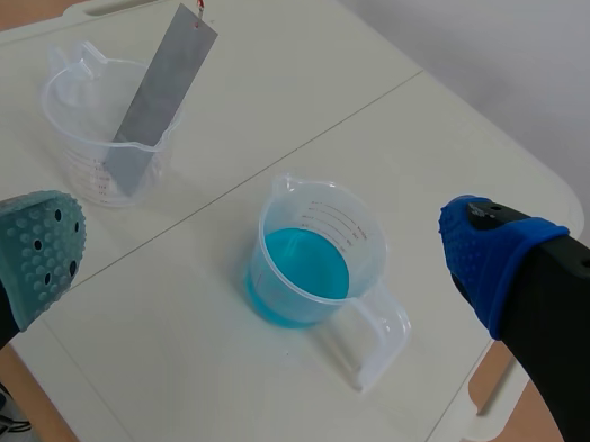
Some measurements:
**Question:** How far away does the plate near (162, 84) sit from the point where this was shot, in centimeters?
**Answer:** approximately 31.9 cm

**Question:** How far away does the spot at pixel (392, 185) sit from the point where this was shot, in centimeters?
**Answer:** approximately 45.4 cm

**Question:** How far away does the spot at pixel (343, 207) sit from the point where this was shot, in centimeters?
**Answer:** approximately 33.1 cm

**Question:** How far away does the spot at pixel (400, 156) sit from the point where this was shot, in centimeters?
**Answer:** approximately 47.8 cm

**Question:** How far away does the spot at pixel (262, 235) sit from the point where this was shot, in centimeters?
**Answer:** approximately 28.7 cm

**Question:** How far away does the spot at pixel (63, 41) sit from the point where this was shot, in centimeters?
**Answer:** approximately 43.0 cm

